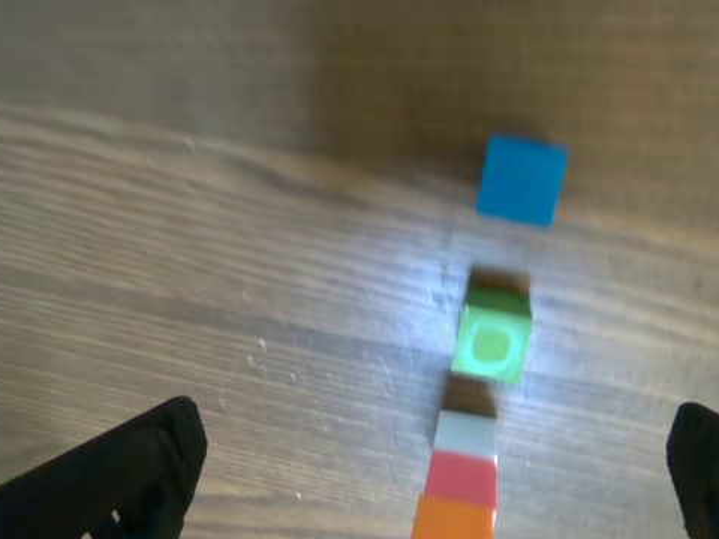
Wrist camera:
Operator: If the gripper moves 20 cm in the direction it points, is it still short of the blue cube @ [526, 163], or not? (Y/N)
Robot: N.
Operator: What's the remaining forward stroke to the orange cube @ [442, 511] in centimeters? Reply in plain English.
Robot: The forward distance from the fingertips along the gripper's pointing direction to the orange cube @ [442, 511] is 3.2 cm.
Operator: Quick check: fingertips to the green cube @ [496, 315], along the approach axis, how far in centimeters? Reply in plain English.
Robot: Projected onto the approach axis, the distance from the fingertips to the green cube @ [496, 315] comes to 7.5 cm.
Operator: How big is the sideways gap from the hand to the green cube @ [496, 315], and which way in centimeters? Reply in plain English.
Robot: Lining my fingers up with the green cube @ [496, 315] takes a sideways move of 2.1 cm to the right.
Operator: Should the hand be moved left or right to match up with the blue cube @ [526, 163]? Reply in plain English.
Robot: The side of the gripper that the blue cube @ [526, 163] is on is the right.
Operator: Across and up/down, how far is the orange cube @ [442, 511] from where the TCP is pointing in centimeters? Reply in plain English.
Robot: The alignment correction needed for the orange cube @ [442, 511] in the end effector's frame is 0.3 cm to the right and 7.1 cm down.
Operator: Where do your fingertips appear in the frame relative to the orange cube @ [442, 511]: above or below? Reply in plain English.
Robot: In the frame, the fingertips are above the orange cube @ [442, 511].
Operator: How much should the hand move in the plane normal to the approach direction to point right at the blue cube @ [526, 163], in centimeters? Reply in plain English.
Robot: Aligning the claw with the blue cube @ [526, 163] in the end effector's frame takes 2.9 cm to the right and 3.0 cm up.
